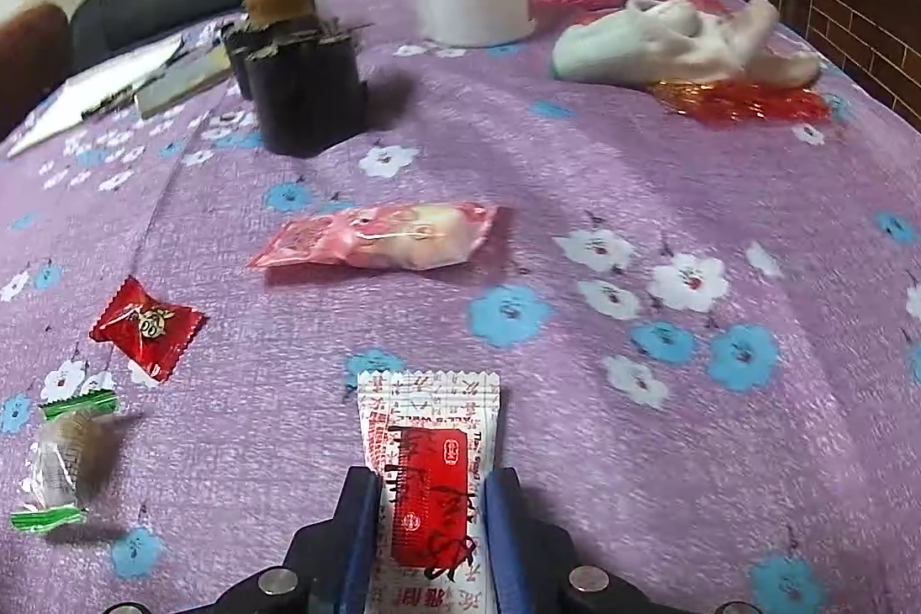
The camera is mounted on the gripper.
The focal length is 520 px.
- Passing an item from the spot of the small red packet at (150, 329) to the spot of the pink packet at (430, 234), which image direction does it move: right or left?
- Right.
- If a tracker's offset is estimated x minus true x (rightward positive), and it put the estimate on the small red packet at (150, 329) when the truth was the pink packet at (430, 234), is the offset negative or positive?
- Negative.
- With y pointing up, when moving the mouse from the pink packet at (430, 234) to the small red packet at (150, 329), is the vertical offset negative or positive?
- Negative.
